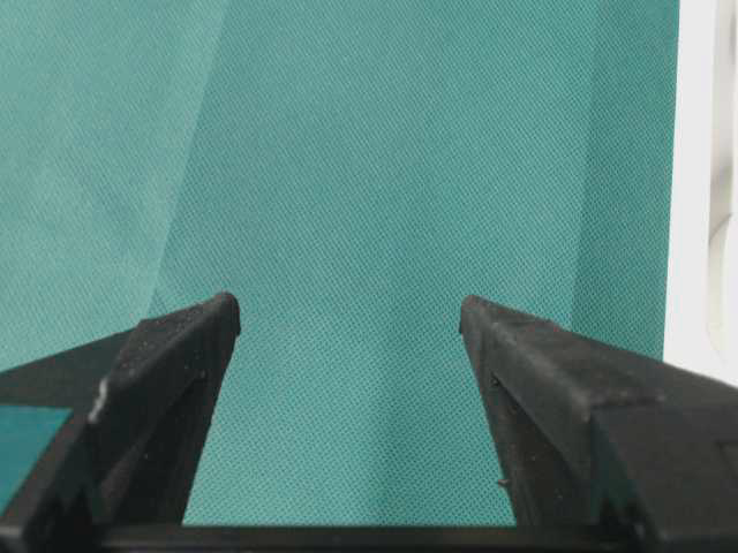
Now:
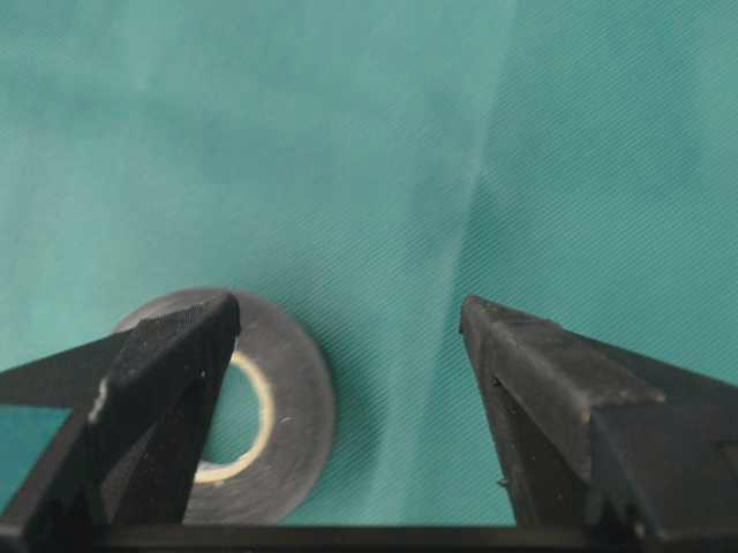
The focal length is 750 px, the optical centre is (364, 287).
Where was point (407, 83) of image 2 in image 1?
[88, 198]
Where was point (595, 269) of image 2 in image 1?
[273, 382]
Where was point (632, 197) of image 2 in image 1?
[310, 310]
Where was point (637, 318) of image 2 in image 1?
[312, 429]
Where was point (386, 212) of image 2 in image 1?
[62, 332]
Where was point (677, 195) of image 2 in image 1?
[352, 306]
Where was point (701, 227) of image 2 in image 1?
[374, 337]
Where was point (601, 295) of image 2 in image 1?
[278, 408]
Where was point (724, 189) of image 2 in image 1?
[396, 299]
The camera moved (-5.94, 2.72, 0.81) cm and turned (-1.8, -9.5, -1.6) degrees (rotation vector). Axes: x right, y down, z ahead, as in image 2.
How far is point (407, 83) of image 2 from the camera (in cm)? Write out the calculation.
In image 1: (88, 198)
Lens distortion: small
With the camera's turn undone = (88, 198) rotated by (1.8, 9.5, 1.6) degrees = (224, 173)
Shift in x = 224 - 407 = -183 px
Pixels from centre = 224 - 364 = -140 px
Depth = (focal length * move right - pixels from centre * move ahead) / shift = (750 * (-5.94) - (-140) * 0.81) / (-183) = (-4455 - (-113.4)) / (-183) = -4341.6 / (-183) = 23.7 cm
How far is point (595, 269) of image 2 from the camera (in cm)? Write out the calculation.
In image 1: (273, 382)
Lens distortion: small
With the camera's turn undone = (273, 382) rotated by (1.8, 9.5, 1.6) degrees = (396, 357)
Shift in x = 396 - 595 = -199 px
Pixels from centre = 396 - 364 = 32 px
Depth = (focal length * move right - pixels from centre * move ahead) / shift = (750 * (-5.94) - 32 * 0.81) / (-199) = (-4455 - 25.92) / (-199) = -4480.92 / (-199) = 22.5 cm
